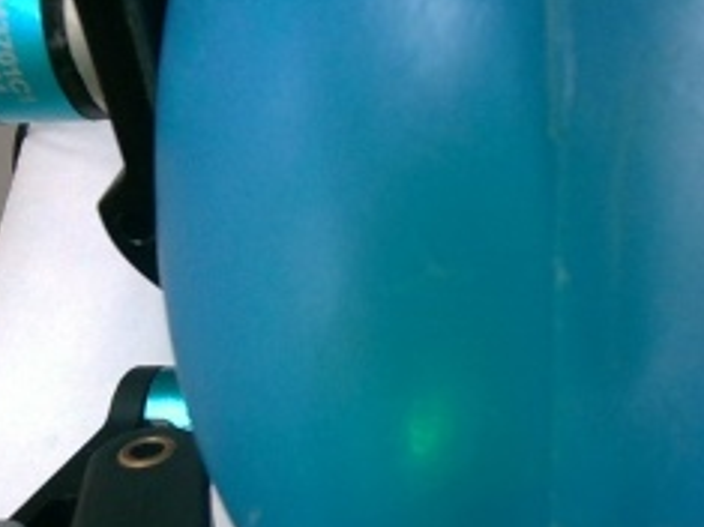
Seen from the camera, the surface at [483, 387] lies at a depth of 5.1 cm.
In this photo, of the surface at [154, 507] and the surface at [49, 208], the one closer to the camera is the surface at [154, 507].
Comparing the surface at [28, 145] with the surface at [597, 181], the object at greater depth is the surface at [28, 145].
